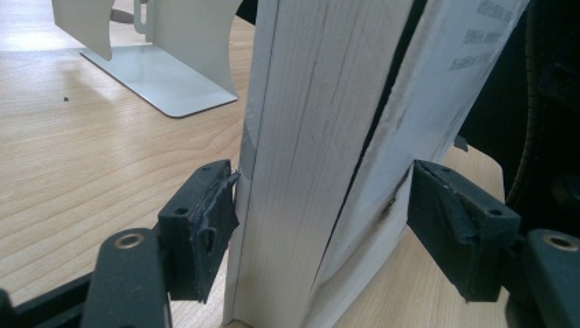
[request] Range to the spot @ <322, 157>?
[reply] The range from the camera to the spot @ <322, 157> is 7.3 centimeters.
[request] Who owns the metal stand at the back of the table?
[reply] The photo doesn't show who owns it, so I can't tell.
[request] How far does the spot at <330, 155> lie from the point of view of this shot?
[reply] The spot at <330, 155> lies at roughly 7.2 centimeters from the camera.
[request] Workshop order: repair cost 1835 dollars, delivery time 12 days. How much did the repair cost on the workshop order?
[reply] The repair cost 1835 dollars.
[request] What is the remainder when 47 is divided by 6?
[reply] The remainder is 5, since 6 times 7 is 42.
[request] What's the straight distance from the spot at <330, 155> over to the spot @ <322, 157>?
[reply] In the real scene, the spot at <330, 155> and the spot @ <322, 157> are separated by 0.2 centimeters, point to point.
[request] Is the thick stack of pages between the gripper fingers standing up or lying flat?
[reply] Standing upright
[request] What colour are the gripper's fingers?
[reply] Black
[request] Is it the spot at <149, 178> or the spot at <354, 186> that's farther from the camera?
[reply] Measured from the camera, the farther of the spot at <149, 178> and the spot at <354, 186> is the spot at <149, 178>.
